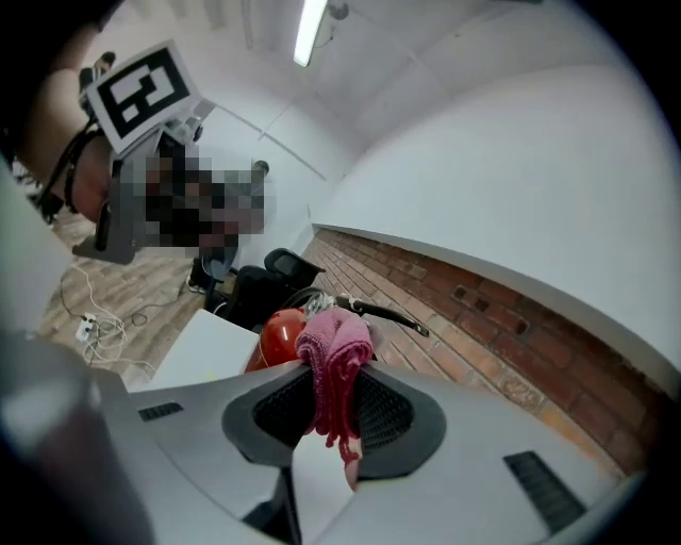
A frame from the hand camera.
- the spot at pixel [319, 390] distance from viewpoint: 8.8 centimetres
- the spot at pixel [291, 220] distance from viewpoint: 239.7 centimetres
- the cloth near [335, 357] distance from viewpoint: 8.8 centimetres
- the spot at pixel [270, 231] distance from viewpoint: 236.0 centimetres
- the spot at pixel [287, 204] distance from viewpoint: 229.9 centimetres
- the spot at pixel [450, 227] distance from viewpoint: 37.0 centimetres
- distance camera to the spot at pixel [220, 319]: 59.5 centimetres
